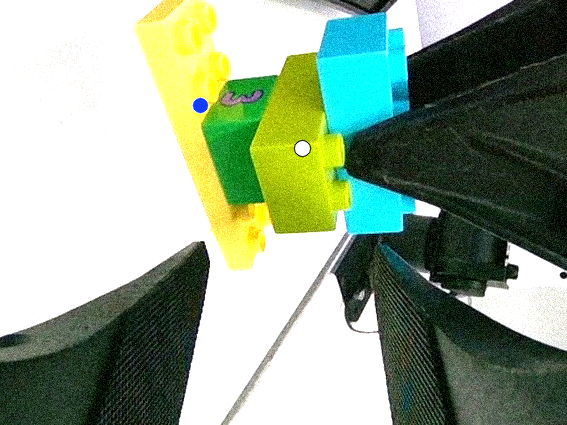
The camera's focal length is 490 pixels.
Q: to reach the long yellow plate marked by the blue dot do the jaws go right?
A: No
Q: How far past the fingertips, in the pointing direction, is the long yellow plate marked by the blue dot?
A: Approx. 0.027 m.
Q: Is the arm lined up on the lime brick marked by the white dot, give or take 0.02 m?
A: No
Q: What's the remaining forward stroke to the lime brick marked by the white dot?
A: Close to 0.006 m.
